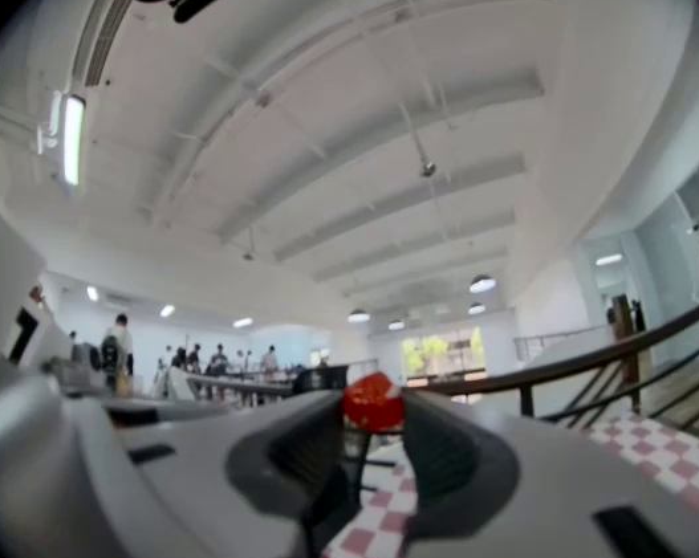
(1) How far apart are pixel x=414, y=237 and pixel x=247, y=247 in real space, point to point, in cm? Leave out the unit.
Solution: 417
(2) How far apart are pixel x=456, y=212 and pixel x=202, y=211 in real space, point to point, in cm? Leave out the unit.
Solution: 521
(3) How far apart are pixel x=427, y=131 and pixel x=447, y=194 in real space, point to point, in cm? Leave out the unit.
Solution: 148
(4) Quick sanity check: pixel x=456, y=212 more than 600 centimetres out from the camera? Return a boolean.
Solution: False
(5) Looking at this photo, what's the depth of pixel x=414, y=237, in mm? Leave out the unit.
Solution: 4929
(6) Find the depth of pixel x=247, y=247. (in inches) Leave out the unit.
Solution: 185
